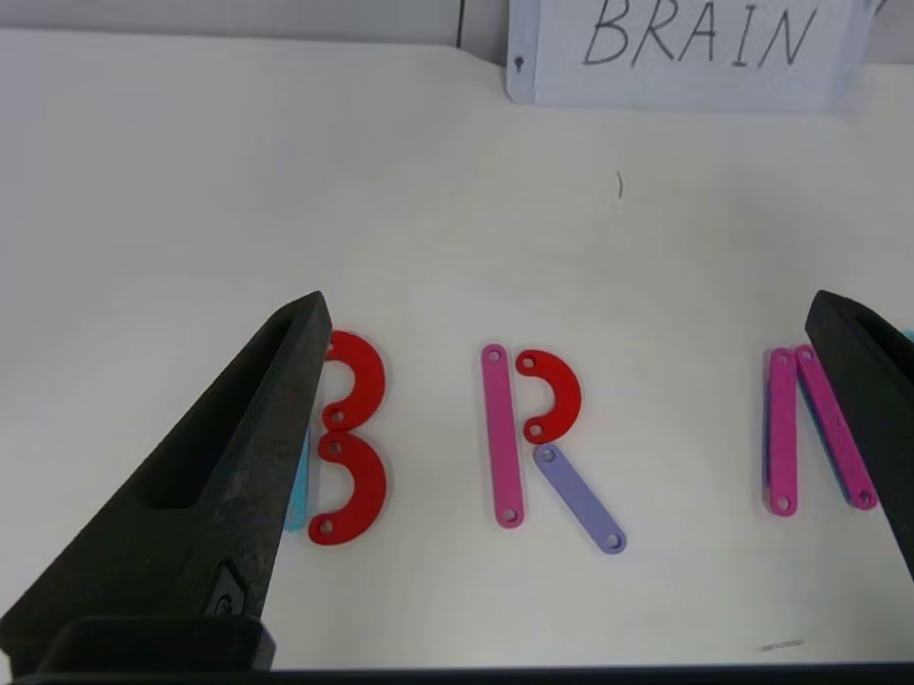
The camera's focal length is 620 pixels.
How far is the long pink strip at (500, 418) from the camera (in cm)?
43.5
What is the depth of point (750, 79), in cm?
57.6
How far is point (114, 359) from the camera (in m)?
0.405
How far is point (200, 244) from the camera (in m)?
0.448
